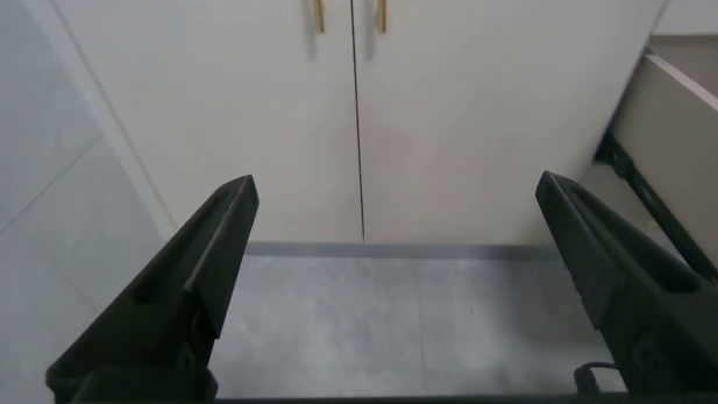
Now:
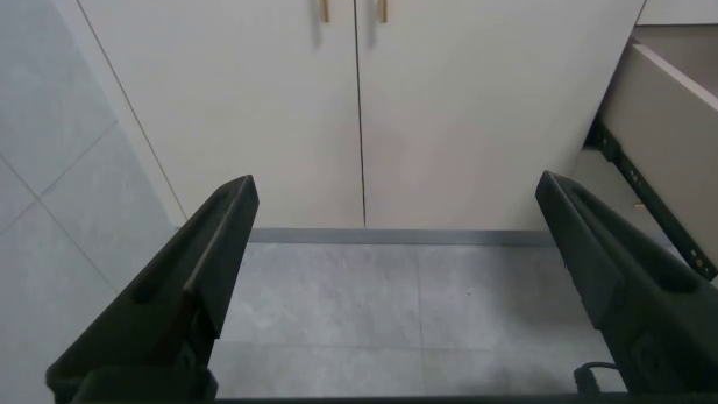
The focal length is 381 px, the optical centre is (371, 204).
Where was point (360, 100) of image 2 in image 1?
[358, 113]
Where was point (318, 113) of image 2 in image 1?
[314, 126]
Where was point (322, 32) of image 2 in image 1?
[318, 41]
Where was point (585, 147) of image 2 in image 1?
[596, 160]
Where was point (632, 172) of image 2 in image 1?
[646, 190]
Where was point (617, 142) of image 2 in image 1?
[629, 158]
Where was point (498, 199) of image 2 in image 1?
[502, 213]
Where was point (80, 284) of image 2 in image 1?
[63, 307]
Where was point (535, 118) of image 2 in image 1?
[543, 131]
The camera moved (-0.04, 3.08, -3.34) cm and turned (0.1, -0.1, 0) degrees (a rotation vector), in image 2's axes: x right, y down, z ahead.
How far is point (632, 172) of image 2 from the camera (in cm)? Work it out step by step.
In image 1: (646, 190)
Lens distortion: small
With the camera's turn undone = (646, 190) rotated by (-0.1, 0.1, 0) degrees = (647, 191)
Disparity in y = 191 - 172 = 19 px
Pixels from centre = 191 - 204 = -13 px
Depth = (focal length * move down - pixels from centre * move ahead) / disparity = (381 * 3.08 - (-13) * (-3.34)) / 19 = (1173.48 - 43.42) / 19 = 1130.06 / 19 = 59.5 cm
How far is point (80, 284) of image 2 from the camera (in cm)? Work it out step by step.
In image 1: (63, 307)
Lens distortion: small
With the camera's turn undone = (63, 307) rotated by (-0.1, 0.1, 0) degrees = (64, 308)
Disparity in y = 308 - 284 = 24 px
Pixels from centre = 308 - 204 = 104 px
Depth = (focal length * move down - pixels from centre * move ahead) / disparity = (381 * 3.08 - 104 * (-3.34)) / 24 = (1173.48 - (-347.36)) / 24 = 1520.84 / 24 = 63.4 cm
